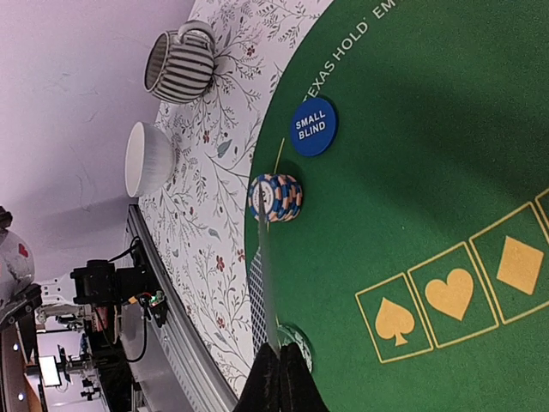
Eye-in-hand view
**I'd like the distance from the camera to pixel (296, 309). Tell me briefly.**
Maybe 242 mm.

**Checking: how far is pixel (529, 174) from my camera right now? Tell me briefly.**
About 114 mm from the camera.

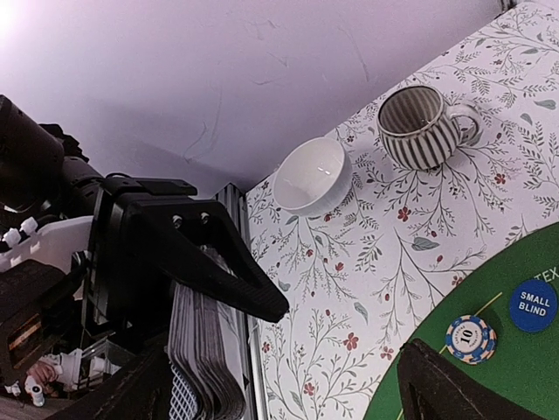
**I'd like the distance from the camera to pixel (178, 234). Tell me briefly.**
Maybe 123 mm.

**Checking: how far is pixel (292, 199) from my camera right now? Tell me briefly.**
About 420 mm from the camera.

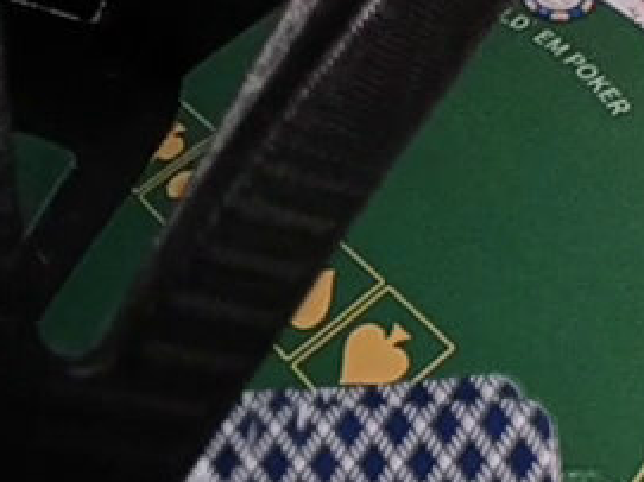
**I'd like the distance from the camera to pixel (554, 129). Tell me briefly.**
Maybe 382 mm.

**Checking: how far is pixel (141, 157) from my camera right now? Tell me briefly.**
About 148 mm from the camera.

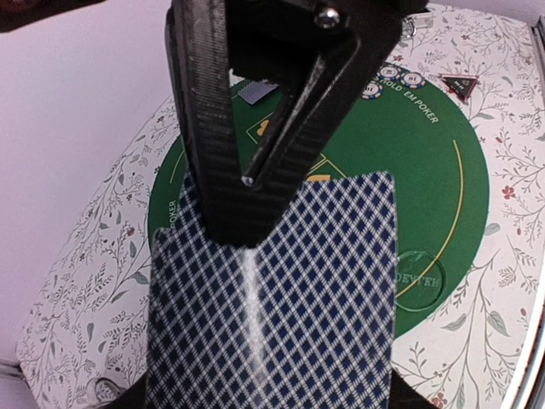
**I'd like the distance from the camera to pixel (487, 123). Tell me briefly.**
Maybe 306 mm.

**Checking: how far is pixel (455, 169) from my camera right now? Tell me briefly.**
About 293 mm from the camera.

